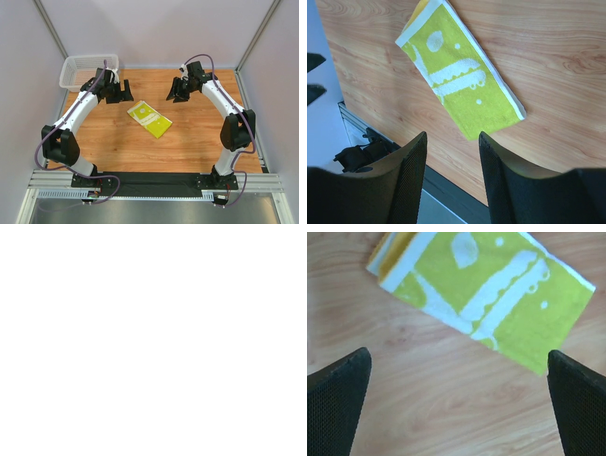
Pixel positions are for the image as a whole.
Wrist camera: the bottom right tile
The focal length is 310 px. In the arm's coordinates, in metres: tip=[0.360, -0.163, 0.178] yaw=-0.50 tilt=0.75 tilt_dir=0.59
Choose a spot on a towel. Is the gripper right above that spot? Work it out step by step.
Towel: at (485, 276)
Where the gripper would land: (391, 304)
Offset right in the image: about 0.095 m
Offset up in the image: about 0.026 m
Image right, in the arm's axes = (cos(yaw), sin(yaw)) = (cos(-0.50), sin(-0.50)) = (0.878, -0.479)
Image up, in the arm's axes = (-sin(yaw), cos(yaw)) = (0.479, 0.878)
Move = offset right * image right + offset up * image up = 0.095 * (0.878, -0.479) + 0.026 * (0.479, 0.878) = (0.096, -0.023) m
Target = tip + move = (0.360, -0.163) + (0.096, -0.023) = (0.456, -0.186) m
Distance to move = sqrt(0.096^2 + (-0.023)^2) = 0.099 m
Lined up (within 0.02 m)? 0.099 >= 0.02, so no
